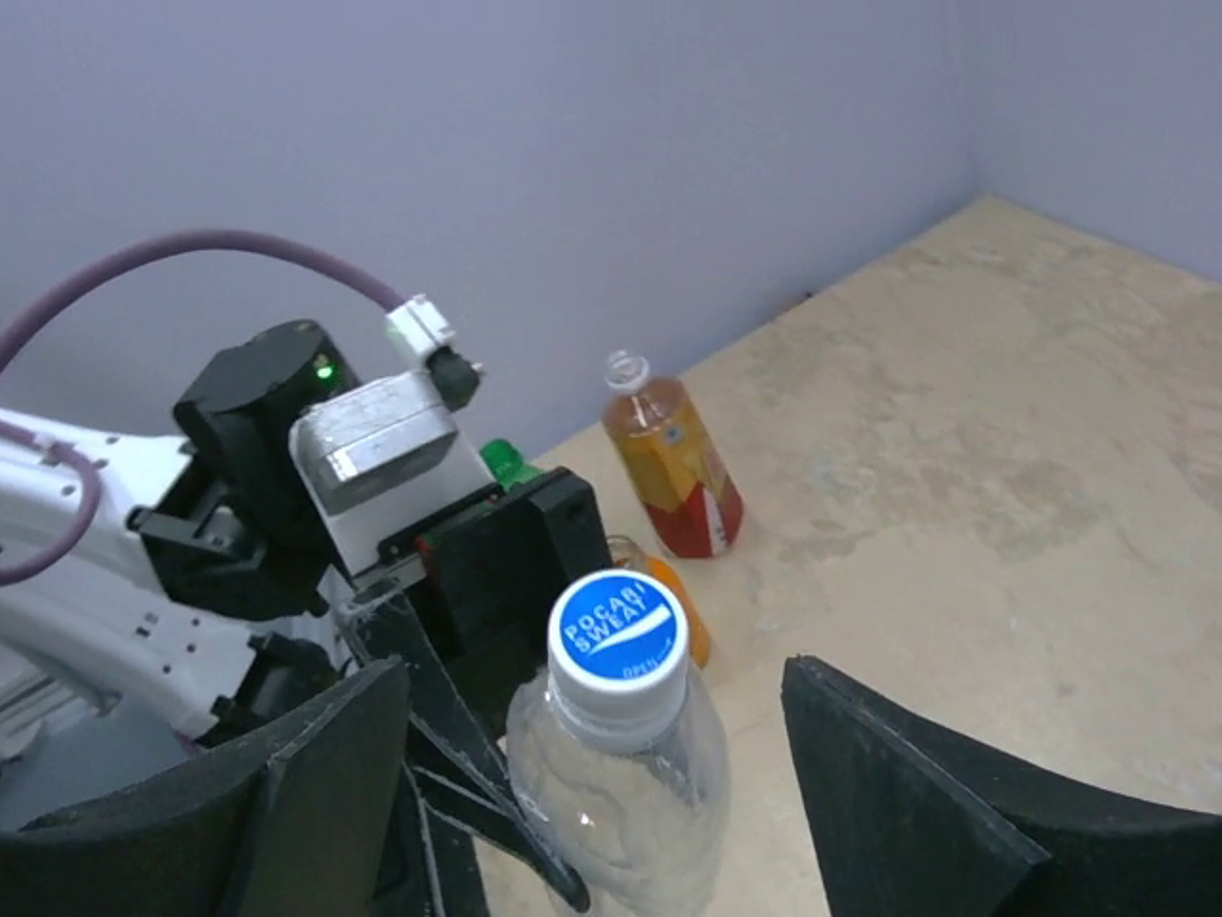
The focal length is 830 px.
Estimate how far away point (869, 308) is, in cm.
80.2
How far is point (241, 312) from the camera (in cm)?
71.1
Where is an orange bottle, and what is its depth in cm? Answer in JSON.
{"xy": [652, 421], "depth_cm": 57.6}
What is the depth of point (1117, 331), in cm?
65.6
